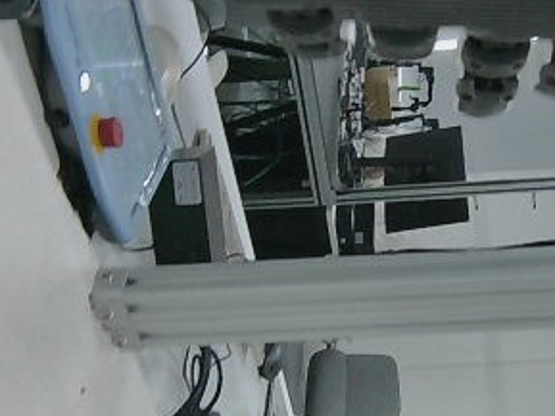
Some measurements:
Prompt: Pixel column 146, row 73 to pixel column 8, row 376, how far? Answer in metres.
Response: Somewhere around 0.538 m.

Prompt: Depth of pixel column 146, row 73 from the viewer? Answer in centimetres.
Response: It's about 113.3 cm away.

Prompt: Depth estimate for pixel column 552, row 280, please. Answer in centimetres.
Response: It's about 76.2 cm away.

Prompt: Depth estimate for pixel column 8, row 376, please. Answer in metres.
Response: That's 0.680 m.

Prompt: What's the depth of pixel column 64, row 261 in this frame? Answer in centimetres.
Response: 80.1 cm from the camera.

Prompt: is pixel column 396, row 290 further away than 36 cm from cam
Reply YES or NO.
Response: YES

